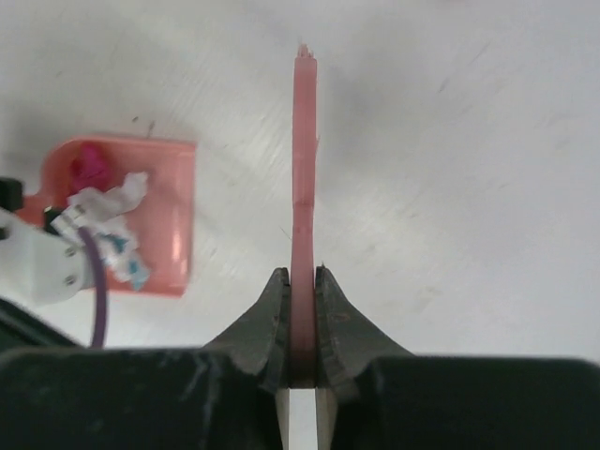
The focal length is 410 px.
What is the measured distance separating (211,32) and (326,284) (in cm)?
30.7

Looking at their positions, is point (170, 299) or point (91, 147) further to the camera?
point (170, 299)

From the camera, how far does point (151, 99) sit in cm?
36.5

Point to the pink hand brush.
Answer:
(303, 187)

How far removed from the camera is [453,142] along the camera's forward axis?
14.20 inches

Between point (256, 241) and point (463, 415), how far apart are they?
36.1cm

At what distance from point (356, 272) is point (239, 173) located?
146 millimetres

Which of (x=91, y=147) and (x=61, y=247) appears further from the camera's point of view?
(x=91, y=147)

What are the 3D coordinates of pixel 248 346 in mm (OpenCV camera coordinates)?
(-10, 23, 78)

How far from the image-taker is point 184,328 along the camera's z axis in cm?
41.0

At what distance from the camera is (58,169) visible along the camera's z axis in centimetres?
37.3

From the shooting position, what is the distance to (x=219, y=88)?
360mm

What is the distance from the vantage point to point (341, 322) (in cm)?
9.2

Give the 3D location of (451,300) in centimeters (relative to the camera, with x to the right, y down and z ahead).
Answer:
(14.7, 7.4, 39.2)

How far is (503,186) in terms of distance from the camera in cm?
36.7

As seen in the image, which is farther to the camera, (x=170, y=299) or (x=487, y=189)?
(x=170, y=299)

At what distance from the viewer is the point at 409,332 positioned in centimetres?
40.1

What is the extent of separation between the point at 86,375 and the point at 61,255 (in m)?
0.271
